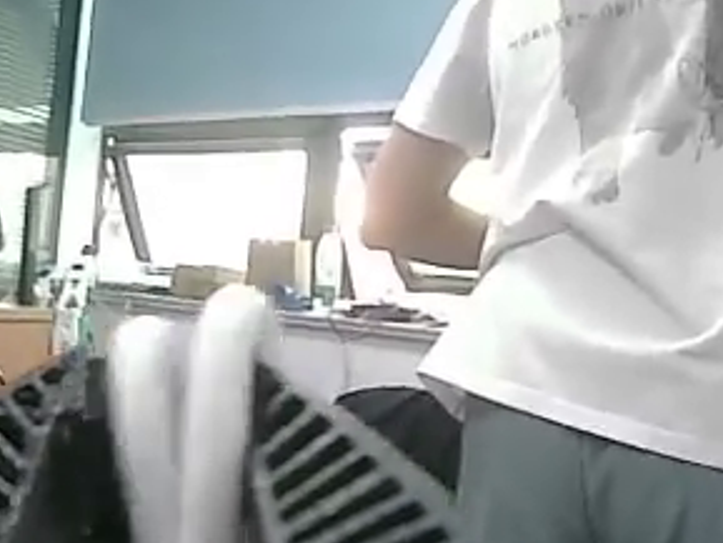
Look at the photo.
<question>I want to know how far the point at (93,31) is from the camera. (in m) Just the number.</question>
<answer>3.221</answer>
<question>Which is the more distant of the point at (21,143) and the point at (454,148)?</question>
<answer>point at (21,143)</answer>
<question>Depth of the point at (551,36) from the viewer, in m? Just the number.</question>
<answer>0.939</answer>
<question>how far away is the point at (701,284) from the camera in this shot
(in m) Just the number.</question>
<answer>0.846</answer>
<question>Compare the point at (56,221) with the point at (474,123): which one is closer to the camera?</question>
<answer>point at (474,123)</answer>
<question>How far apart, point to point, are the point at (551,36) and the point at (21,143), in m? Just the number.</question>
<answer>2.449</answer>
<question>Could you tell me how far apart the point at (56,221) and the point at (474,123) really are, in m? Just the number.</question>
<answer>2.314</answer>
